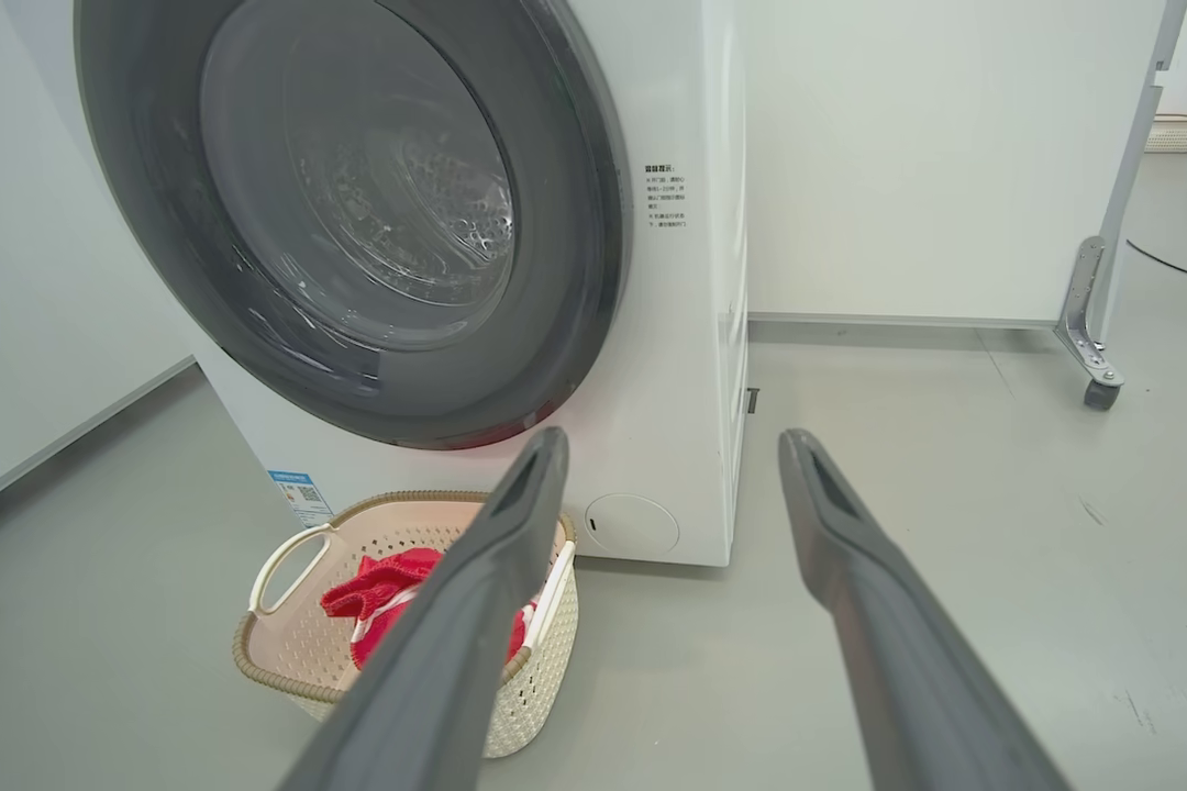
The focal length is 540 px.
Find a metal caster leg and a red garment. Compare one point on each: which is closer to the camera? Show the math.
Metal caster leg: pixel (1104, 388), depth ≈ 78.7 cm
Red garment: pixel (385, 583), depth ≈ 45.8 cm
Compare the depths: 45.8 < 78.7
Closer: red garment
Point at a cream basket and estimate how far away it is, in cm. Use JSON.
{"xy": [292, 641], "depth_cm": 48.7}
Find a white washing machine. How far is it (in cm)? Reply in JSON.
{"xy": [424, 177], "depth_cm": 44.7}
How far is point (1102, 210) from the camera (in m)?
0.79
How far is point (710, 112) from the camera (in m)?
0.35
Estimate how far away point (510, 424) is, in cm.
47.4
